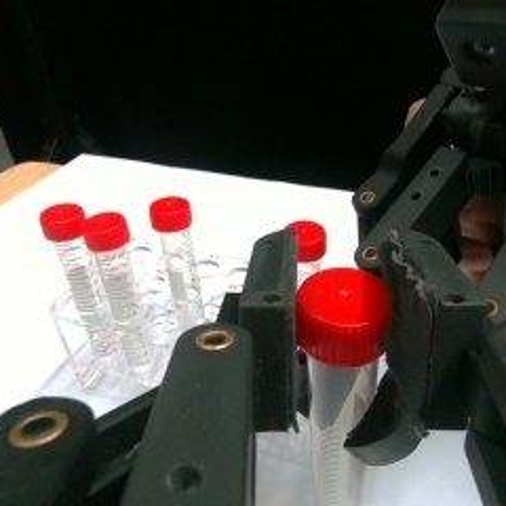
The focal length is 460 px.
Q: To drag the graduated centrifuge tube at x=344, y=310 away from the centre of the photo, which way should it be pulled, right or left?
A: right
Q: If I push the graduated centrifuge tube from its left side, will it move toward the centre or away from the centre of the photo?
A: away from the centre
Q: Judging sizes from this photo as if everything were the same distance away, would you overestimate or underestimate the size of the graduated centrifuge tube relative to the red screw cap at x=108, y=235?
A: overestimate
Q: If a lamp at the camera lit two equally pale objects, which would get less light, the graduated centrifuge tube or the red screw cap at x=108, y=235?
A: the red screw cap
